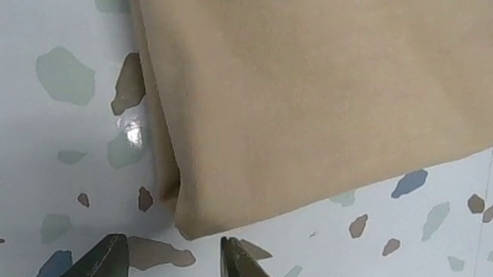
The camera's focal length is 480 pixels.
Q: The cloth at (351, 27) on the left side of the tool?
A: No.
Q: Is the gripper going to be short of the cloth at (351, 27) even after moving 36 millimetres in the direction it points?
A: Yes.
